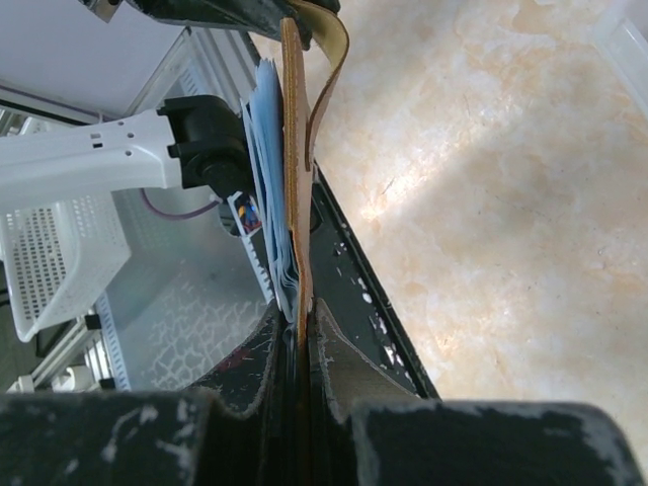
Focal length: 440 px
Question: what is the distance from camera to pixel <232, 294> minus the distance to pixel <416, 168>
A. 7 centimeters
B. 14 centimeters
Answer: B.

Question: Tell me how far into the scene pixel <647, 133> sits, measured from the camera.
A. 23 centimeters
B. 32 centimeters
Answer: B.

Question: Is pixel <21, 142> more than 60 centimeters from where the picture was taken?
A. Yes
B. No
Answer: B.

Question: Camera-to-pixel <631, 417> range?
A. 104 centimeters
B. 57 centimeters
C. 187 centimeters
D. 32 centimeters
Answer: D.

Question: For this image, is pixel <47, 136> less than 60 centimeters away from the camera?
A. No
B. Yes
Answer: B.

